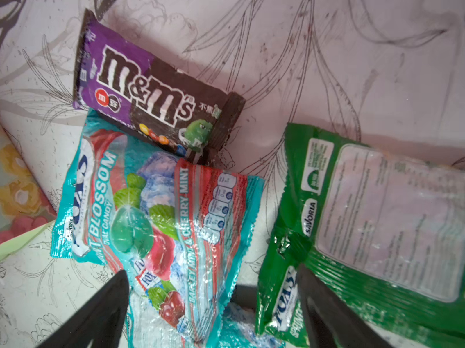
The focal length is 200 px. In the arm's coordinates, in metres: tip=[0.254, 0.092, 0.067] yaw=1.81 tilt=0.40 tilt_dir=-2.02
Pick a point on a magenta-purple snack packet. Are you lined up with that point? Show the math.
Magenta-purple snack packet: at (179, 111)
Spot straight below the gripper: (228, 247)
Offset right in the image ~ -0.036 m
Offset up in the image ~ 0.077 m
Image right, in the arm's axes = (cos(yaw), sin(yaw)) = (cos(1.81), sin(1.81)) = (-0.237, 0.972)
Image up, in the arm's axes = (-sin(yaw), cos(yaw)) = (-0.972, -0.237)
Move = offset right * image right + offset up * image up = -0.036 * (-0.237, 0.972) + 0.077 * (-0.972, -0.237) = (-0.066, -0.053) m
Goal = tip + move = (0.254, 0.092) + (-0.066, -0.053) = (0.188, 0.039) m
Length of the move = sqrt((-0.066)**2 + (-0.053)**2) = 0.085 m
Lined up (within 0.02 m)? 0.085 >= 0.02, so no
